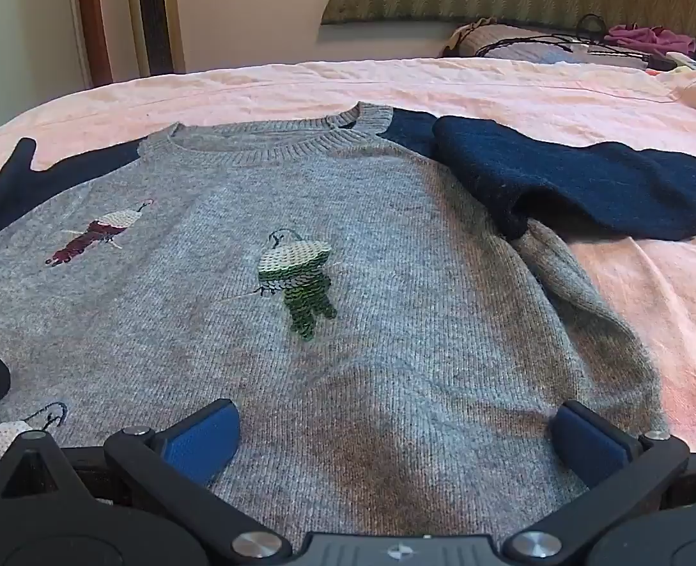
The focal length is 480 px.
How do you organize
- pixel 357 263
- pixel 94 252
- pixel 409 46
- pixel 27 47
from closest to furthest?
pixel 357 263 < pixel 94 252 < pixel 27 47 < pixel 409 46

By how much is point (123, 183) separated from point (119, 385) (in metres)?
0.198

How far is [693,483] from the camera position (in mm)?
67

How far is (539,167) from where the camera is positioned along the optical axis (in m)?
0.244

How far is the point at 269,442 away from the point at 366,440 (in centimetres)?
2.9

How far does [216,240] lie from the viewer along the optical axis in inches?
9.18

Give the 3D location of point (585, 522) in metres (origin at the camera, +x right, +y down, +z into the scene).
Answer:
(0.034, 0.036, 0.057)

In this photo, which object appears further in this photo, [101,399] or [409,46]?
[409,46]

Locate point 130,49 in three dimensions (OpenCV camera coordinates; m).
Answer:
(-0.706, -0.733, 1.267)

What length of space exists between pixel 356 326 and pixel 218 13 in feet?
4.447

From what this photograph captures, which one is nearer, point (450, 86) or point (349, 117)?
point (349, 117)

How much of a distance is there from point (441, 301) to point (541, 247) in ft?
0.166

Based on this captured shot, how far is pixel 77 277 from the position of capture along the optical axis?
21.8 cm

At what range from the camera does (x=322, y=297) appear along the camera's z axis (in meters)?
0.188

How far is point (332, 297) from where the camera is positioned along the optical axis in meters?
0.187

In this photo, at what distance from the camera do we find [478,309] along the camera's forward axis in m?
0.176

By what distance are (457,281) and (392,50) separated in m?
1.270

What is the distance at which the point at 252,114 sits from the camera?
41.4cm

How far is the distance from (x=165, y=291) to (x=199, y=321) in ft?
0.095

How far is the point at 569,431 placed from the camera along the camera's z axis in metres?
0.116

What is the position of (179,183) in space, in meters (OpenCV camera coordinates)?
(-0.111, -0.065, 0.295)

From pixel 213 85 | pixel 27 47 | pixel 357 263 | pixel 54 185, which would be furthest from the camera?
pixel 27 47
